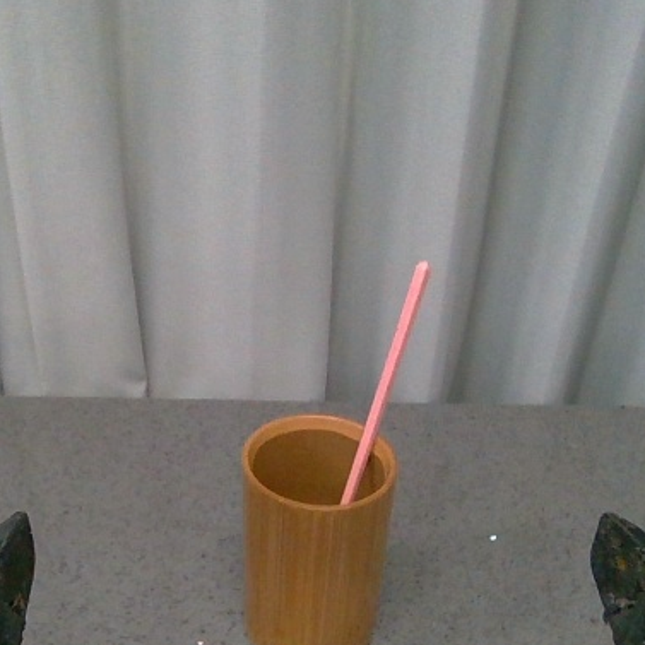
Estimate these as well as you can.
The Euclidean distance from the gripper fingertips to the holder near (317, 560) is 0.260m.
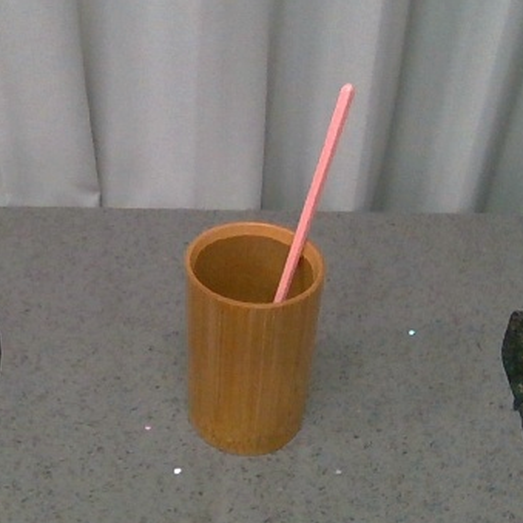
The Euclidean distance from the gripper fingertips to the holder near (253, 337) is 0.252m.
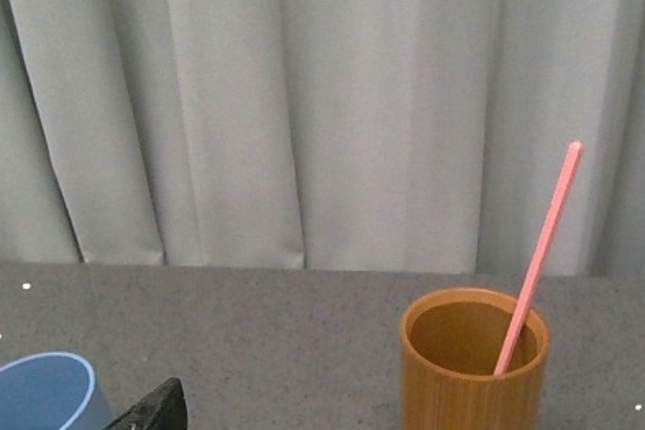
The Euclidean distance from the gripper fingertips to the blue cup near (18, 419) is 0.364m.
